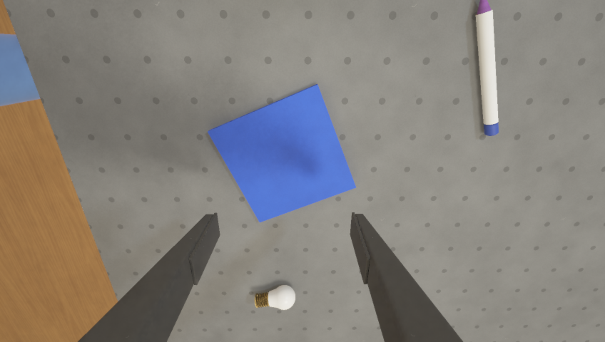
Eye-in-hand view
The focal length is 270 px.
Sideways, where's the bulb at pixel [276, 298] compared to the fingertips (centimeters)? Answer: 1.4cm to the left to line up with the bulb at pixel [276, 298].
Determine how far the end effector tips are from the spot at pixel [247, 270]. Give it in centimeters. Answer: It measures 13.3cm.
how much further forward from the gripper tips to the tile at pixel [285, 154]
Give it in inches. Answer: Roughly 2.5in.
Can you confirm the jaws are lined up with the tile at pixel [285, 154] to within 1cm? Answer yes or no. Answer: no
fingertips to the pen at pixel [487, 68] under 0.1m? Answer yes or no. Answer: no
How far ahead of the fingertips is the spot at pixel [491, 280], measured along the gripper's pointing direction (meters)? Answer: 0.075m from the fingertips.
